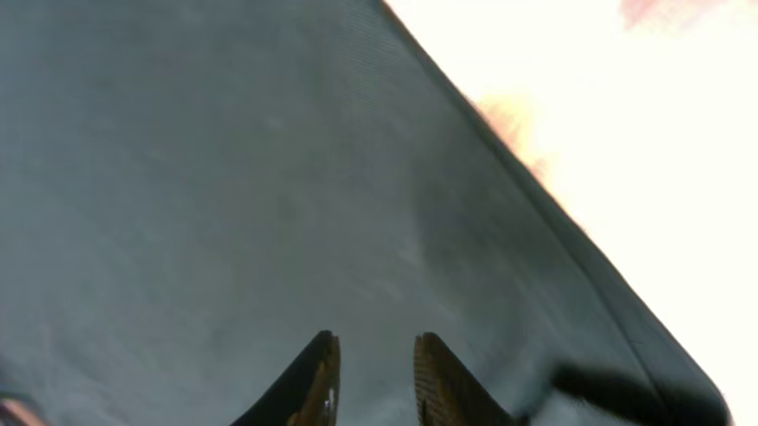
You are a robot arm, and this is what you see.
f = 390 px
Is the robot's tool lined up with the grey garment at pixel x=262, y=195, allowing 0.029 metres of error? No.
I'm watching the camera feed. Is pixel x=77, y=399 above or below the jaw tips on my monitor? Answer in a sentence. Pixel x=77, y=399 appears below the jaw tips in the image.
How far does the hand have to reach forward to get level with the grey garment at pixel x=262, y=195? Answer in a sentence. Looking down the gripper's axis, the fingertips are behind the grey garment at pixel x=262, y=195 by 7.1 centimetres.
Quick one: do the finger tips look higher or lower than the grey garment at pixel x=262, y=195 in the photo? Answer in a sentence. In the photo, the finger tips appear lower than the grey garment at pixel x=262, y=195.
